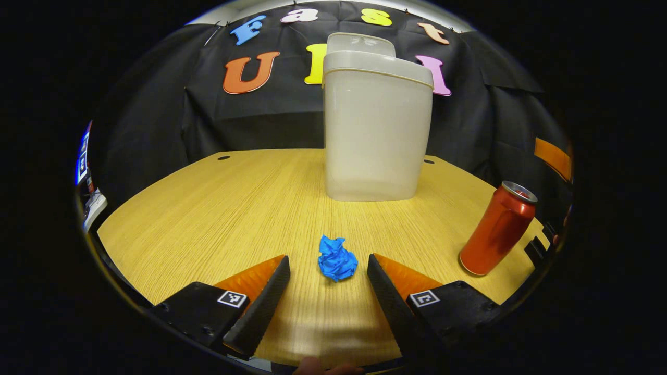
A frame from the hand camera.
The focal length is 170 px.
nearer of the surface at (238, 145) and the bin at (375, 130) - The bin at (375, 130).
closest between the surface at (207, 97) and the surface at (358, 125) - The surface at (358, 125).
the surface at (328, 223) camera range - 236 mm.
the surface at (433, 98) distance to camera - 558 mm.
the surface at (441, 209) z-depth - 276 mm.
distance from camera to the surface at (348, 136) - 232 mm.
